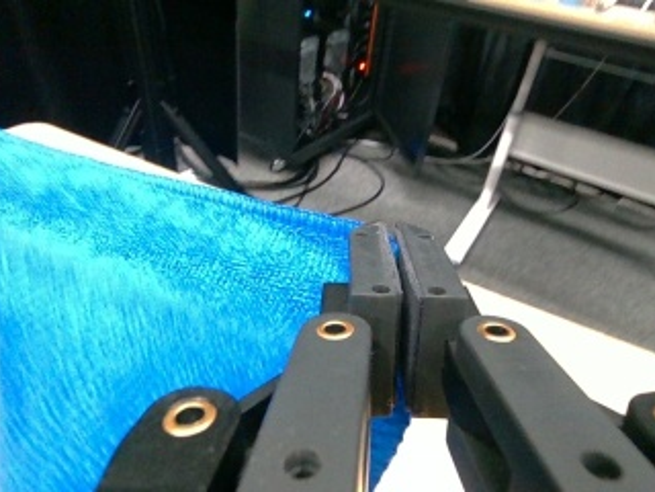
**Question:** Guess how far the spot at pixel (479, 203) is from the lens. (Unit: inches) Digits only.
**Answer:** 60.2

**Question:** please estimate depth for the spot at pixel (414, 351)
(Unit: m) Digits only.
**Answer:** 0.081

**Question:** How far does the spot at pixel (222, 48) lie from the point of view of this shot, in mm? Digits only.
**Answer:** 1255

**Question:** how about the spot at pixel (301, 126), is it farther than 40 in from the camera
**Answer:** Yep

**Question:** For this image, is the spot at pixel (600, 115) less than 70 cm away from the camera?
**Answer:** Nope

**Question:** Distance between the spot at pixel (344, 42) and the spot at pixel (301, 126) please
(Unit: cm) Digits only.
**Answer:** 44.2

